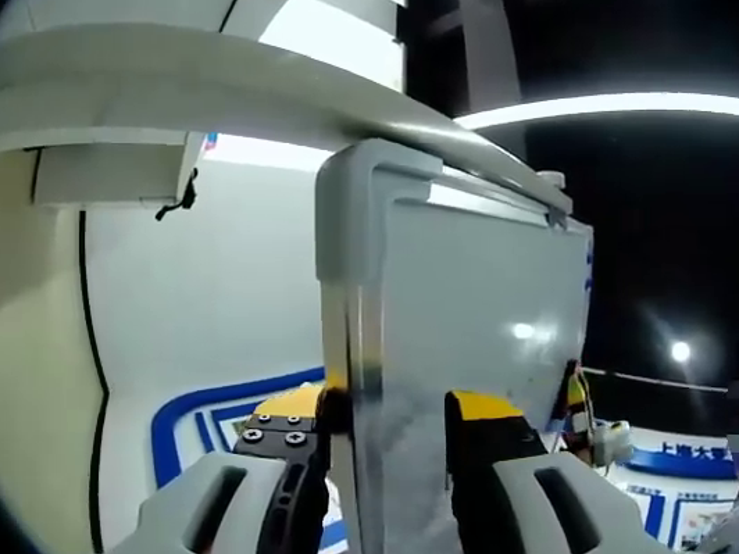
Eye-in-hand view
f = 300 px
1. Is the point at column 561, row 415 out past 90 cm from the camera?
No
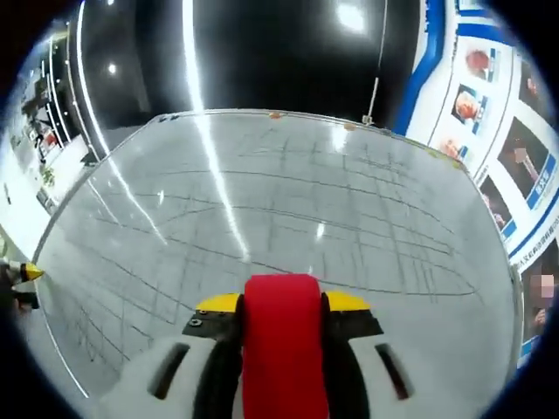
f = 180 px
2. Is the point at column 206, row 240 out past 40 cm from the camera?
No
